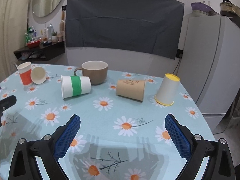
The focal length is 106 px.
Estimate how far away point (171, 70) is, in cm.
100.4
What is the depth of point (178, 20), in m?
0.746
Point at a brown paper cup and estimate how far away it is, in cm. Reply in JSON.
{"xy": [131, 89], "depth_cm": 31.1}
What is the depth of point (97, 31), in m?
0.886
